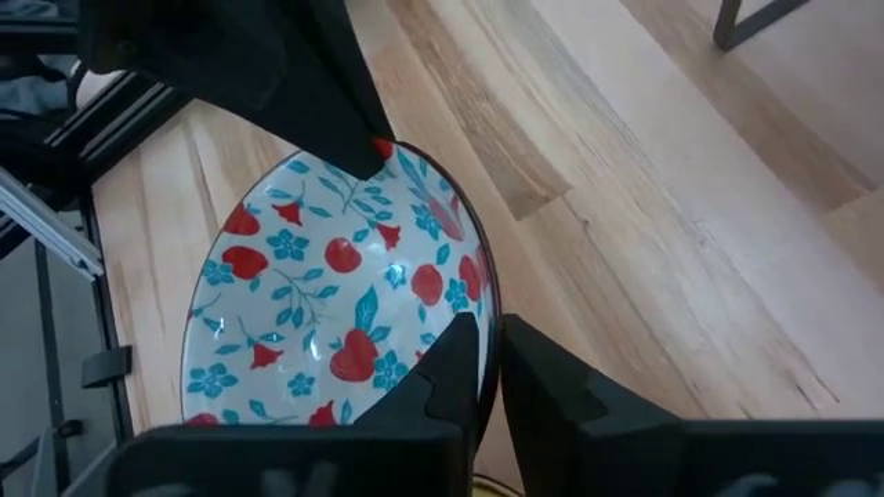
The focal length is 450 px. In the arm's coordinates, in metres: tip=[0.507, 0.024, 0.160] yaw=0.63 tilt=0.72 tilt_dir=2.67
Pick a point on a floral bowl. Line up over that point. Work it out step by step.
Floral bowl: at (348, 264)
Spot straight below the gripper: (569, 354)
Error right in the picture: about -0.056 m
Error up in the picture: about 0.026 m
Picture right, in the arm's axes = (cos(yaw), sin(yaw)) = (cos(0.63), sin(0.63)) = (0.808, 0.589)
Picture up, in the arm's axes = (-sin(yaw), cos(yaw)) = (-0.589, 0.808)
Move = error right * picture right + error up * picture up = -0.056 * (0.808, 0.589) + 0.026 * (-0.589, 0.808) = (-0.061, -0.012) m
New position = tip + move = (0.507, 0.024) + (-0.061, -0.012) = (0.446, 0.012) m
Length of the move = sqrt((-0.061)^2 + (-0.012)^2) = 0.062 m
Lined up before moving (within 0.02 m)? 0.062 >= 0.02, so no
